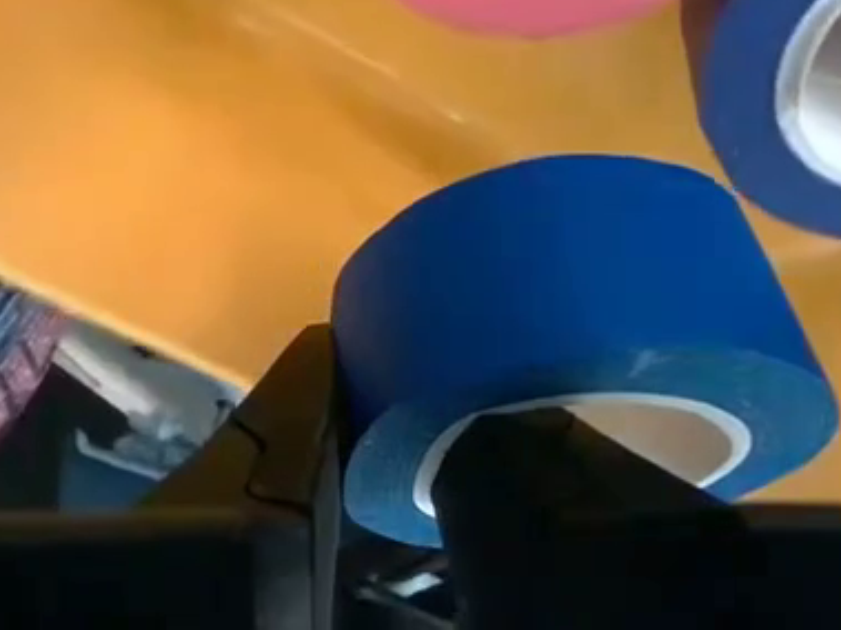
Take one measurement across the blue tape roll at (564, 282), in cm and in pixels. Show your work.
Real size: about 5.2 cm
Edge pixels: (345, 374), (786, 305)
Apparent size = sqrt((786 - 345)^2 + (374 - 305)^2) = 446 px
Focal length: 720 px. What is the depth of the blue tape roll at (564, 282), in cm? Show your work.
Depth = focal length * real size / apparent size = 720 * 5.2 / 446 = 8.4 cm
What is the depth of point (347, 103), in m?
0.163
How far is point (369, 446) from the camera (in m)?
0.085
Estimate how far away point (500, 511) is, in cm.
7.0
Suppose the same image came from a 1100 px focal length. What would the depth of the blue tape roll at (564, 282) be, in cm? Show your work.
Depth = focal length * real size / apparent size = 1100 * 5.2 / 446 = 12.8 cm
